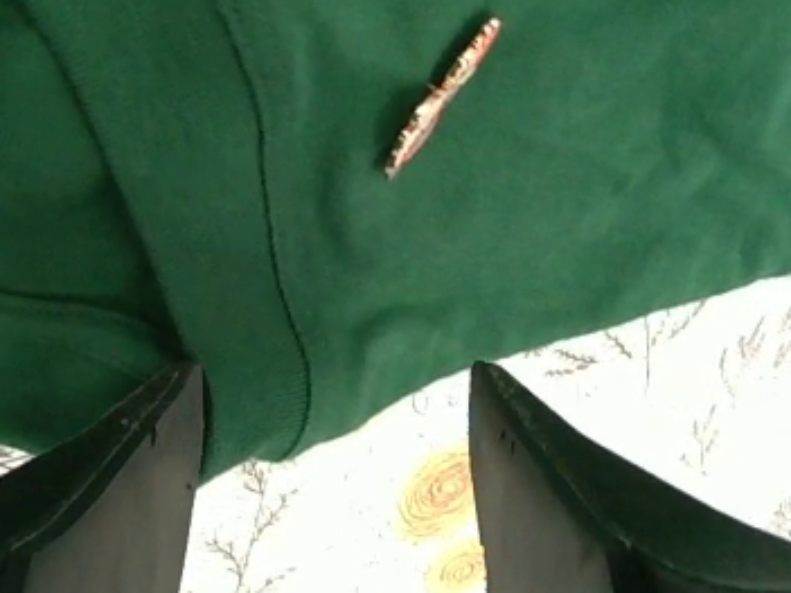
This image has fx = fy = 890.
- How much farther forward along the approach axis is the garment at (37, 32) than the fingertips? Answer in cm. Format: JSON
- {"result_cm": 2.5}
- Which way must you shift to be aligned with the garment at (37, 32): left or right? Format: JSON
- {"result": "left"}
